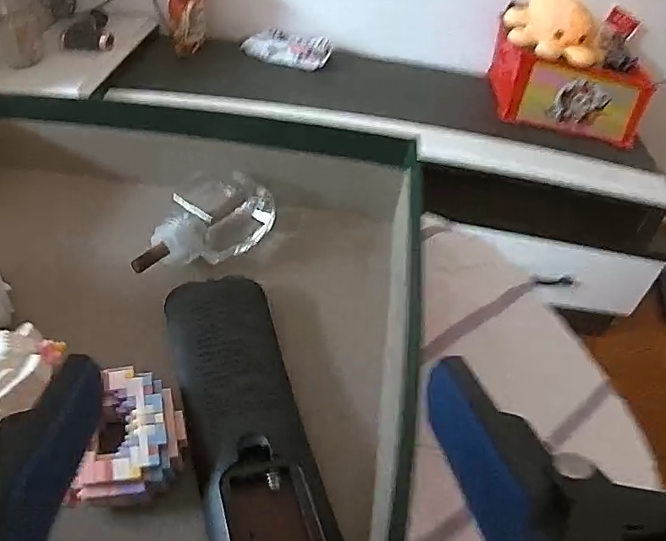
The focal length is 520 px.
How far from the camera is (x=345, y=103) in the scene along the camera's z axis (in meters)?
0.956

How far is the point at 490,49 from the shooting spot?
42.57 inches

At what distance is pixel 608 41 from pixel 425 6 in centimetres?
42.4

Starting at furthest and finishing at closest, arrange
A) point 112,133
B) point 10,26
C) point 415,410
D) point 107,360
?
1. point 10,26
2. point 112,133
3. point 107,360
4. point 415,410

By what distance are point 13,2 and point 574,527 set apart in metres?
1.138

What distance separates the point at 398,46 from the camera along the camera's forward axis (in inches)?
43.51

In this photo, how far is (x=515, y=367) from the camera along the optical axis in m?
0.227

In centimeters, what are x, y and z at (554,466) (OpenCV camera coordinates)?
(3.9, 3.4, 8.0)

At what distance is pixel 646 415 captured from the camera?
3.334ft

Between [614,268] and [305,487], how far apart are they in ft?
3.362

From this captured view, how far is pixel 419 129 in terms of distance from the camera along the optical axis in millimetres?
925

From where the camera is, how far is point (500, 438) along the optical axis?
0.087 m

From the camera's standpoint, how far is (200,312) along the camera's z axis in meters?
0.213

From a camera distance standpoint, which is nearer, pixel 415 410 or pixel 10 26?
pixel 415 410

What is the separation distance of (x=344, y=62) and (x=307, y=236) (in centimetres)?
91.7

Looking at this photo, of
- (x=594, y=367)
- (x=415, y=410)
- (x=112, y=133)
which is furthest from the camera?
(x=112, y=133)

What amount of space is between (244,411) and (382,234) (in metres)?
0.127

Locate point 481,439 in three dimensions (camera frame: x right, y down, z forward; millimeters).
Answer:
(27, 31, 89)

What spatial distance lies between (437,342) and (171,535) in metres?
0.138

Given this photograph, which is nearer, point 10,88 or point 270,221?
point 270,221

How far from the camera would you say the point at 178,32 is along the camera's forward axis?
3.307 ft

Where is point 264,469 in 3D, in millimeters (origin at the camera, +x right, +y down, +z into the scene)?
(-22, 69, 170)

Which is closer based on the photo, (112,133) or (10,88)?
(112,133)
